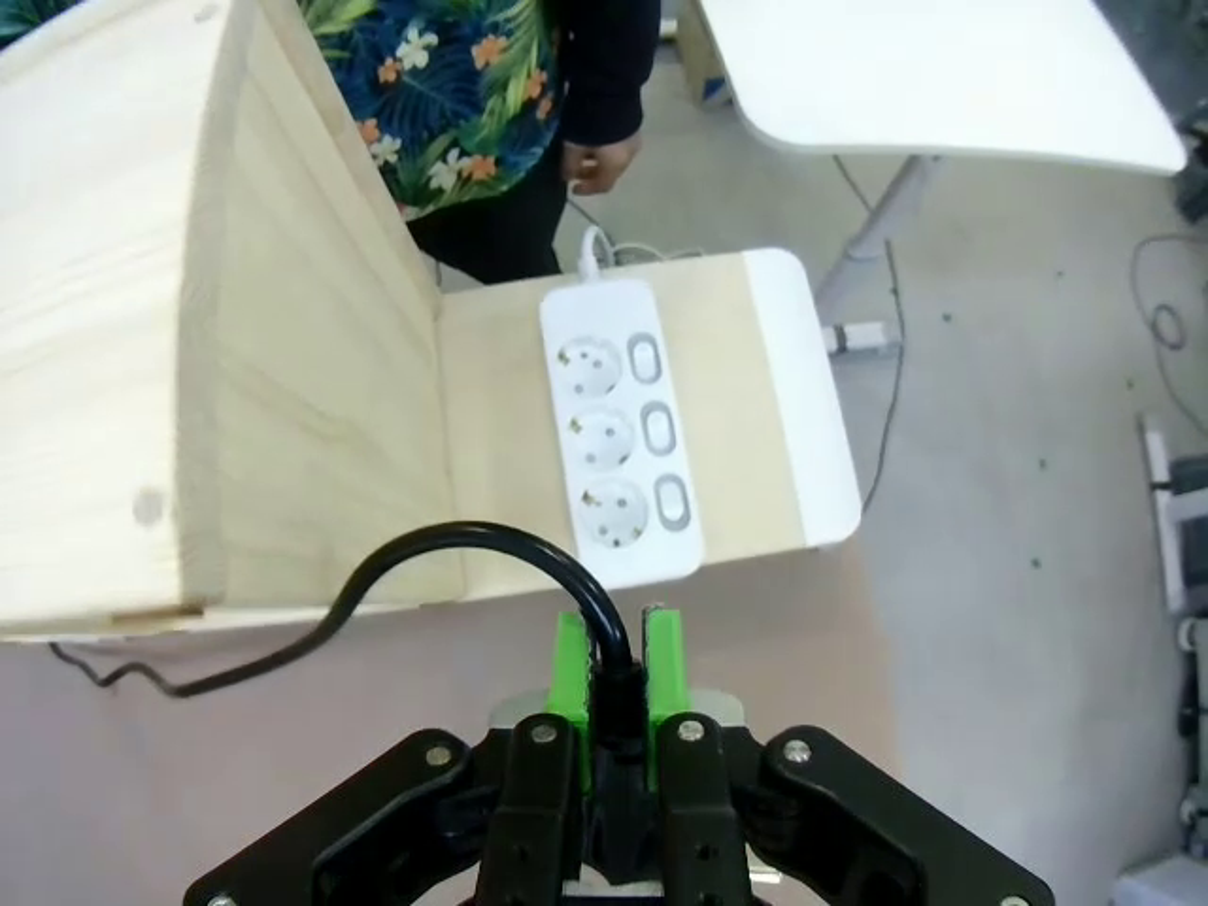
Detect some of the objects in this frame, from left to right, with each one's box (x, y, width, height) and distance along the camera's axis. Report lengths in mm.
- light wooden box: [0, 0, 859, 638]; 148 mm
- white power strip: [540, 279, 164, 310]; 379 mm
- cardboard box: [676, 0, 56, 109]; 1448 mm
- white table: [700, 0, 485, 308]; 556 mm

